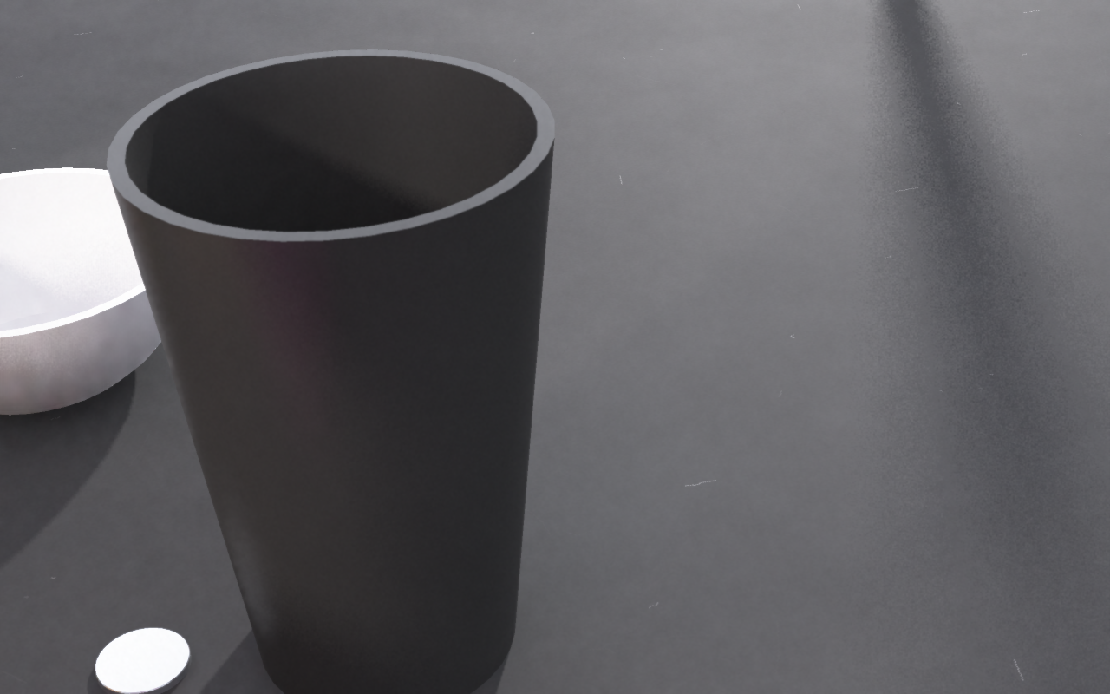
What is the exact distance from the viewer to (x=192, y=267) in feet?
0.837

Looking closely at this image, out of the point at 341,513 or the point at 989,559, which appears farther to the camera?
the point at 989,559

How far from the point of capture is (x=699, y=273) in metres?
0.460

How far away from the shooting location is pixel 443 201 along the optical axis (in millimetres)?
316

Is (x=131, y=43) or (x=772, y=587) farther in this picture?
(x=131, y=43)

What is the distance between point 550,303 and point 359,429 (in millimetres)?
184

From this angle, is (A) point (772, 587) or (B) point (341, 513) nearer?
(B) point (341, 513)

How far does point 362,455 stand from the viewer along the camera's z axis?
0.896 ft

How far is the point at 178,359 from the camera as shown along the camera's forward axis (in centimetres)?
27.6

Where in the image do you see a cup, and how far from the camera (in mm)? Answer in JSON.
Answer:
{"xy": [354, 347], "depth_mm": 259}

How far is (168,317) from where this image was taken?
0.270 metres

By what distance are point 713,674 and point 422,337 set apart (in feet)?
0.349

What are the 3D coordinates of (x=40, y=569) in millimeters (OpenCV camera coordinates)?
(-114, 49, 358)

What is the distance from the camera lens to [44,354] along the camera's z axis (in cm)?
37.6

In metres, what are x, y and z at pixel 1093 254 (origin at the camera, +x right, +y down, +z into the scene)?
(0.155, -0.026, 0.463)

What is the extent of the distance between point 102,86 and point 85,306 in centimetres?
16.9

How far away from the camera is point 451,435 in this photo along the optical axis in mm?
278
